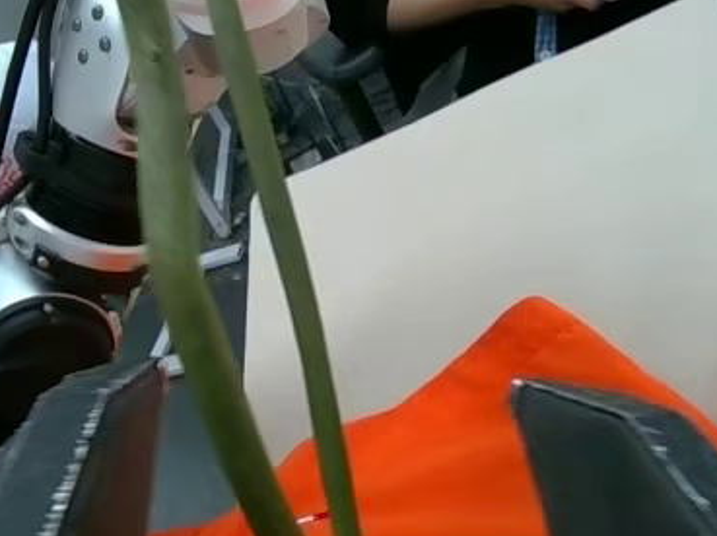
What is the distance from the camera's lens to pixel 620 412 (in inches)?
3.13

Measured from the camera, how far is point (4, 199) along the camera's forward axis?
31.5 cm

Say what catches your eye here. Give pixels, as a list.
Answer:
- wire hanger (206,362)

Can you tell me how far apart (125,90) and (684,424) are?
239 millimetres

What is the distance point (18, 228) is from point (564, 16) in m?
0.860

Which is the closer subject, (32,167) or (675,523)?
(675,523)

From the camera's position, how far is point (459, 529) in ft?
0.952

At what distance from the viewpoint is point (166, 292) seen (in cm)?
7.2

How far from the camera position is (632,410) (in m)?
0.080

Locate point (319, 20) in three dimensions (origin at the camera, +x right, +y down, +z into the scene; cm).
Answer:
(-1.5, -9.1, 29.2)

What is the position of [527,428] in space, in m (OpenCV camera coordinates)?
(0.022, 0.021, 0.102)

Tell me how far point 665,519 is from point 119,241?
274 millimetres

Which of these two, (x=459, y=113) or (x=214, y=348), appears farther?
(x=459, y=113)

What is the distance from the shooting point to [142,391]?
82mm

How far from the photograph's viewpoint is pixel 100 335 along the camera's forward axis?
330 mm

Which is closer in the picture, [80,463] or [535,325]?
[80,463]

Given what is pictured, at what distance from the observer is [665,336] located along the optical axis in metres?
0.357

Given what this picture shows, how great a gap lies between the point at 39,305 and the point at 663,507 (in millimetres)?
290
